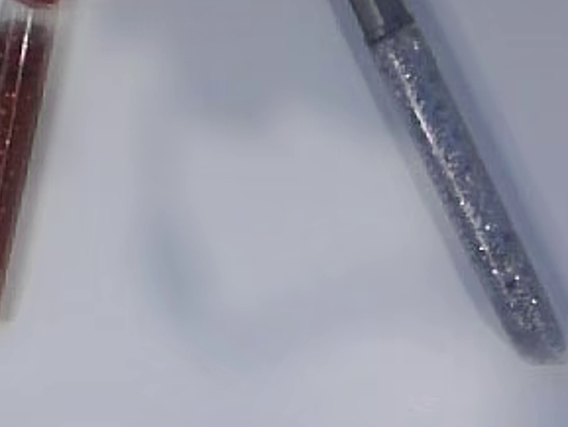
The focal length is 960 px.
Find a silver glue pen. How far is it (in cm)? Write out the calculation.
Pixel: (447, 158)
Edge pixels: (420, 149), (466, 127)
Size in the image = √((466 − 420)² + (149 − 127)²) = 51 px
Physical size ≈ 1.3 cm
Depth = focal length × physical size ÷ size in the image = 960 × 1.3 ÷ 51 = 24.5 cm
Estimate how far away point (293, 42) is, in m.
0.27
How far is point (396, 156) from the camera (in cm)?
26.5
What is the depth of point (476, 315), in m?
0.27
